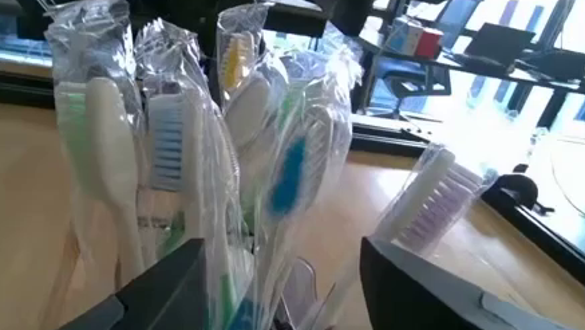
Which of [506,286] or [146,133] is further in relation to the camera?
[506,286]

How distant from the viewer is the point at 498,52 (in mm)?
2503

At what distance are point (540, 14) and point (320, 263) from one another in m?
3.963

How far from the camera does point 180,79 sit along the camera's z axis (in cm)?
11.9

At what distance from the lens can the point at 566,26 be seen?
3673 millimetres

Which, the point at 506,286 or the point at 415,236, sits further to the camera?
the point at 506,286

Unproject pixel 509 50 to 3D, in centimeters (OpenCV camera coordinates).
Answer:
(118.2, -62.8, 250.7)

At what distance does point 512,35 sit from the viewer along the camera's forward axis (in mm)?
2499

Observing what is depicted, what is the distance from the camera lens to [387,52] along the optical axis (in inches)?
88.81

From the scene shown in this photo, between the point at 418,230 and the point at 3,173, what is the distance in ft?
1.330

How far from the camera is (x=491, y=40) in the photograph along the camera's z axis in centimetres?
249.1

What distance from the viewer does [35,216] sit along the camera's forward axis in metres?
0.345

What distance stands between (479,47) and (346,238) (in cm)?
237.8

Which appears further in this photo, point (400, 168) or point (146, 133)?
point (400, 168)

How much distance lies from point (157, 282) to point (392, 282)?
46 mm

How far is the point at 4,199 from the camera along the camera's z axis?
13.92 inches

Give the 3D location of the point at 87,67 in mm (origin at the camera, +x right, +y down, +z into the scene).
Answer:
(-53, -25, 107)
